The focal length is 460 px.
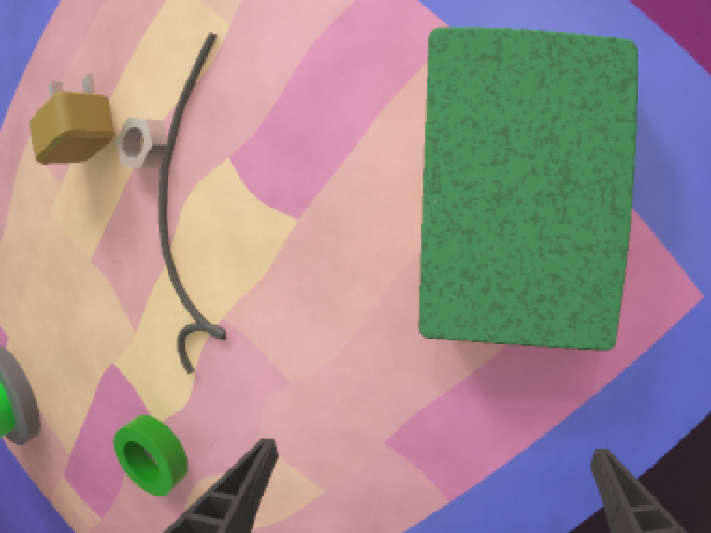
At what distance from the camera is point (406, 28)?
180 millimetres

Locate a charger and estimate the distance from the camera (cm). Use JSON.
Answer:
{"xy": [72, 124], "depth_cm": 20.5}

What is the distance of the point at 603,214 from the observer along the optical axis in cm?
13.6

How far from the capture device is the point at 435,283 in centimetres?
15.9

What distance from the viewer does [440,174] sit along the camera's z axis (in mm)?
151

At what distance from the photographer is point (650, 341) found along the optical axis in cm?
16.9

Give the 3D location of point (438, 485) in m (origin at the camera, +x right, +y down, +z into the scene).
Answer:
(0.040, 0.113, 0.215)

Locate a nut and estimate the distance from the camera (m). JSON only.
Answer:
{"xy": [133, 143], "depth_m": 0.230}

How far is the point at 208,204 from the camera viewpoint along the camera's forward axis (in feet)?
0.740

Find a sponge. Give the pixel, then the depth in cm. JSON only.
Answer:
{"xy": [526, 186], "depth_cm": 14.3}

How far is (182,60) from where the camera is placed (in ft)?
0.713

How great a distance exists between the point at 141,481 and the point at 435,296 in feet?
0.800

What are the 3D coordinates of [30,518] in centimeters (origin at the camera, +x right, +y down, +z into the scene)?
(-41.2, 28.8, 40.3)

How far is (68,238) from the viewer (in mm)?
268

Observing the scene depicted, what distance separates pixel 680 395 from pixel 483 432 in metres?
0.097
